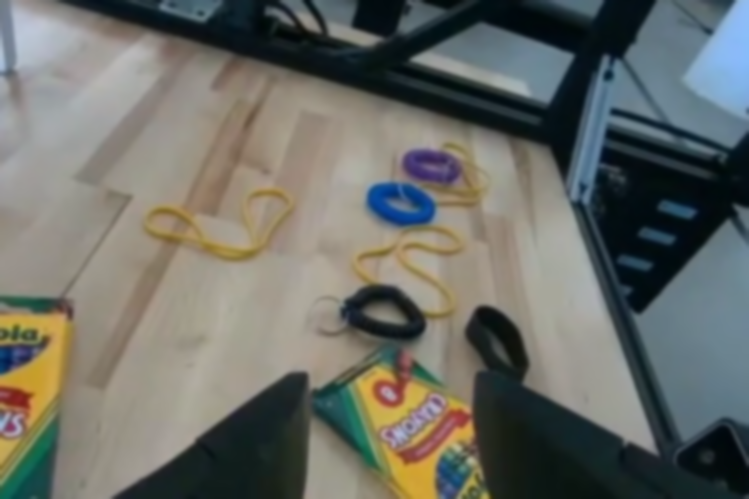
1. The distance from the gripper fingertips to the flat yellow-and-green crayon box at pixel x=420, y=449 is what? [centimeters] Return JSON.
{"answer_cm": 18.7}
